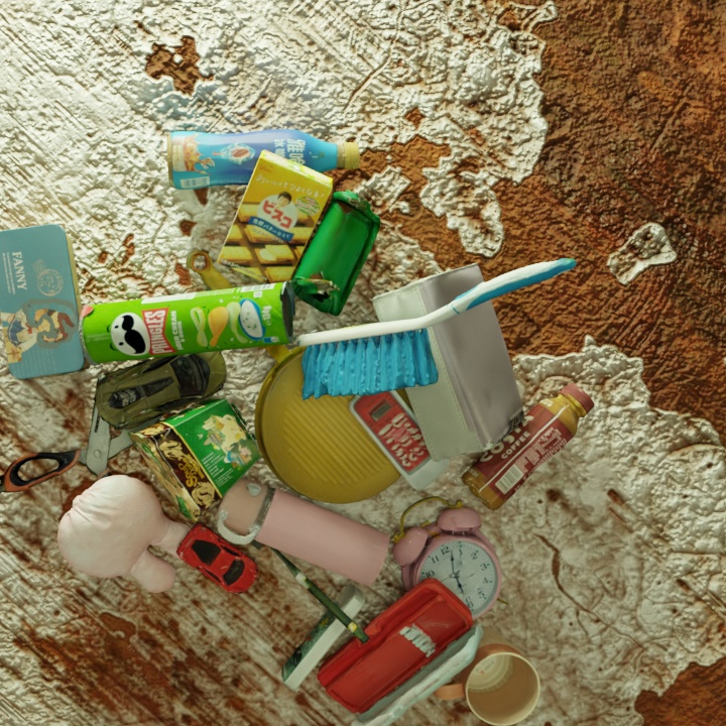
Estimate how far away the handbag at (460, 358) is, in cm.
104.9
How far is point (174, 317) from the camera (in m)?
0.992
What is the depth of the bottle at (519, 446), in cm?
109.2
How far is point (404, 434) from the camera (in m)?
1.046
